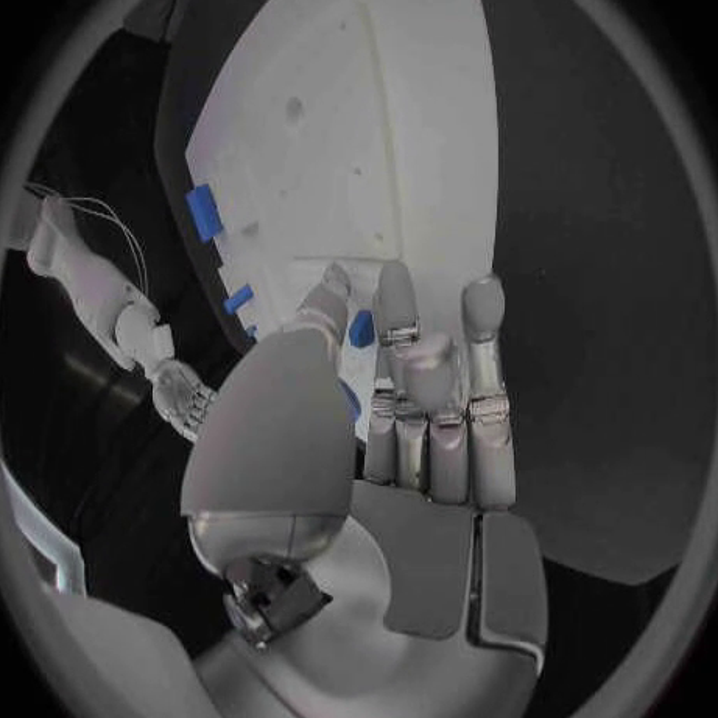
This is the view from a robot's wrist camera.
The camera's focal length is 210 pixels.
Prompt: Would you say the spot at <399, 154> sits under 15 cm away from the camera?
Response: yes

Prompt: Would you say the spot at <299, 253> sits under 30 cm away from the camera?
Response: yes

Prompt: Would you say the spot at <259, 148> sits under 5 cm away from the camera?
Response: no

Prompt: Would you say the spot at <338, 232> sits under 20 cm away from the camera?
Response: yes

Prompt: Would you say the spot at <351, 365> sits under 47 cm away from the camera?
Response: yes

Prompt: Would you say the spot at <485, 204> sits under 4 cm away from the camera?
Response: no

